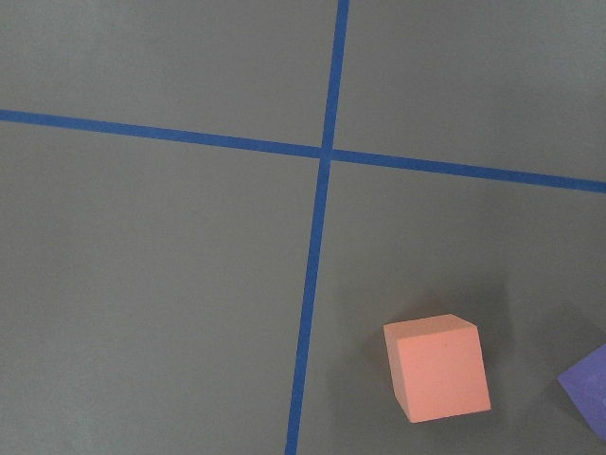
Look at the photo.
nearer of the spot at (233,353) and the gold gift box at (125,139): Not in frame.
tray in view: False.
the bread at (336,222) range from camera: Not in view.
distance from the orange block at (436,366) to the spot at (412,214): 5.1 in.
